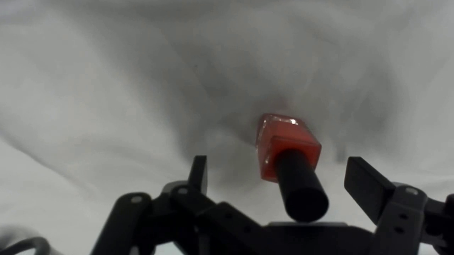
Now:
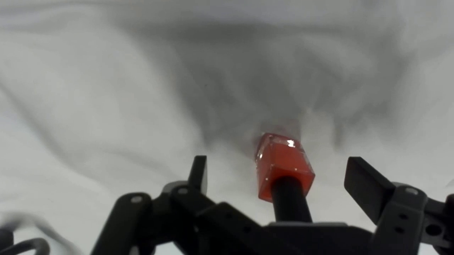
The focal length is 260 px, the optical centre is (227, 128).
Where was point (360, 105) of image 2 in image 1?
[362, 74]
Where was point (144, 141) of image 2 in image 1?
[136, 135]
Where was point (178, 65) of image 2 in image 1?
[166, 47]
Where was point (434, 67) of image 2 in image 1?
[436, 24]
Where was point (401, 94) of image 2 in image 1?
[404, 57]
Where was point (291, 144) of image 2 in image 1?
[293, 122]
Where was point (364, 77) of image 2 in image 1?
[363, 43]
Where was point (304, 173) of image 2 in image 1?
[309, 144]
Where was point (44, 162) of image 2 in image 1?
[33, 168]
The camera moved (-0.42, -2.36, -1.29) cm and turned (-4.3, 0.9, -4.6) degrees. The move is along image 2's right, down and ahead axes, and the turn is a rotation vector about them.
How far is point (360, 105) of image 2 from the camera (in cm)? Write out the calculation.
In image 1: (362, 74)
Lens distortion: small
With the camera's turn undone = (362, 74) rotated by (4.3, -0.9, 4.6) degrees = (364, 65)
Shift in y = 65 - 105 = -40 px
Pixels from centre = 65 - 128 = -63 px
Depth = (focal length * move down - pixels from centre * move ahead) / shift = (260 * (-2.36) - (-63) * (-1.29)) / (-40) = (-613.6 - 81.27) / (-40) = -694.87 / (-40) = 17.4 cm
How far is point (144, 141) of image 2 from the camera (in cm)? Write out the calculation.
In image 1: (136, 135)
Lens distortion: small
With the camera's turn undone = (136, 135) rotated by (4.3, -0.9, 4.6) degrees = (132, 108)
Shift in y = 108 - 141 = -33 px
Pixels from centre = 108 - 128 = -20 px
Depth = (focal length * move down - pixels from centre * move ahead) / shift = (260 * (-2.36) - (-20) * (-1.29)) / (-33) = (-613.6 - 25.8) / (-33) = -639.4 / (-33) = 19.4 cm
